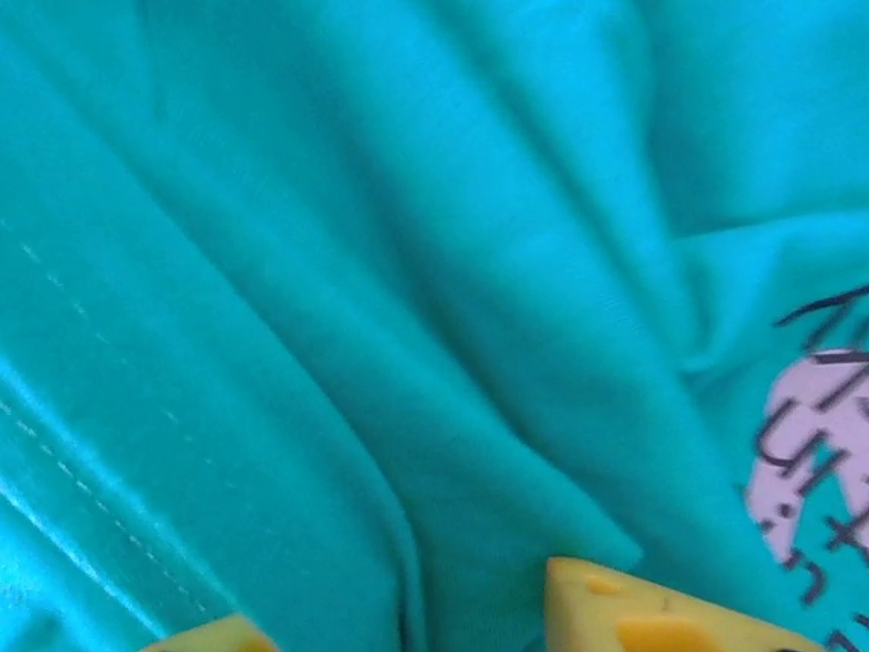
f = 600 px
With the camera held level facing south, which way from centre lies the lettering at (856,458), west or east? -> west
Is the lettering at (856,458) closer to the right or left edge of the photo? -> right
